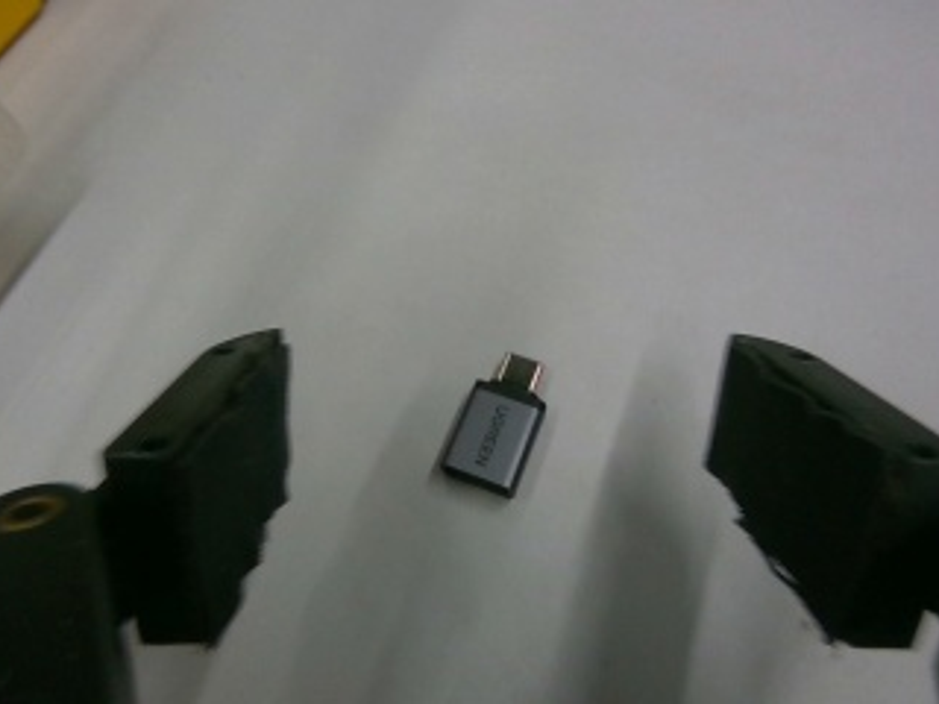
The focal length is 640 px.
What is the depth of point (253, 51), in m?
0.178
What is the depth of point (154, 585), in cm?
6.6
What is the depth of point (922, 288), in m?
0.130
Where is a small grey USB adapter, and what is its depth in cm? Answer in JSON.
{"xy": [500, 418], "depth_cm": 11.9}
